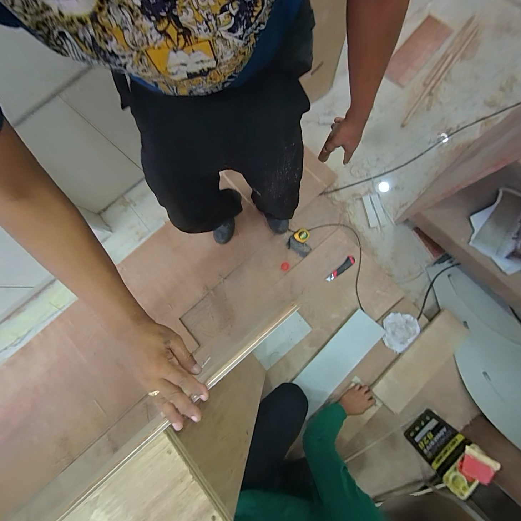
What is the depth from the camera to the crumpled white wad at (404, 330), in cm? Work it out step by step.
Opposite edges: (399, 312), (399, 353)
Actual size across the view ≈ 19.0 cm
Apparent size = 353 - 312 = 41 px
Focal length ≈ 230 px
Distance = focal length * actual size / apparent size = 230 * 19.0 / 41 = 106.6 cm
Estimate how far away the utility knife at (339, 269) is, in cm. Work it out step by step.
Opposite edges: (353, 256), (328, 281)
Actual size across the view ≈ 17.5 cm
Apparent size = sqrt((353 - 328)^2 + (281 - 256)^2) = 35 px
Distance = focal length * actual size / apparent size = 230 * 17.5 / 35 = 115.0 cm
